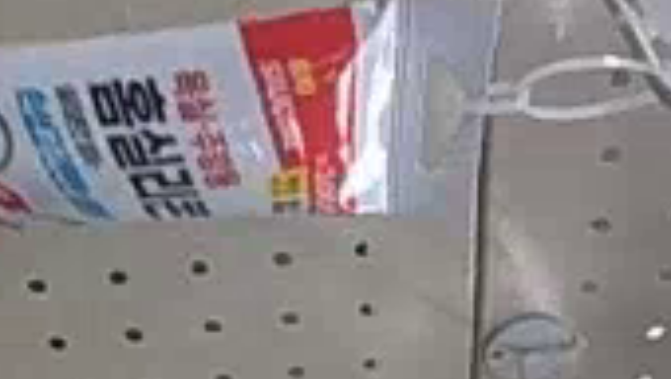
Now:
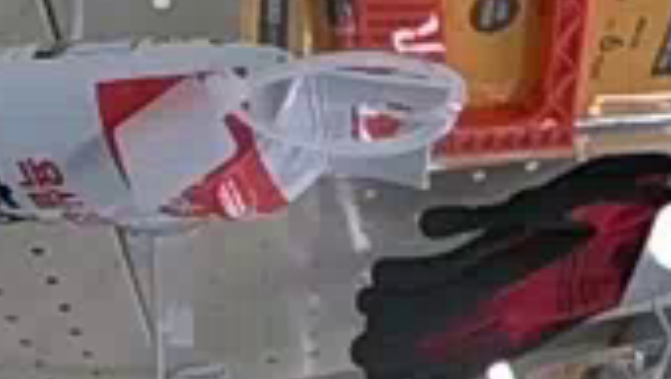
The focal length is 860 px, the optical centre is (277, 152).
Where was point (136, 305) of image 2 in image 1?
out of view
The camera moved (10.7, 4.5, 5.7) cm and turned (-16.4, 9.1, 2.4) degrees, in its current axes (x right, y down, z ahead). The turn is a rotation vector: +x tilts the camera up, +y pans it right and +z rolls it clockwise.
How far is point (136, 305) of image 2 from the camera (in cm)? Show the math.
In image 1: out of view, so can't triangulate
Depth: about 48.4 cm
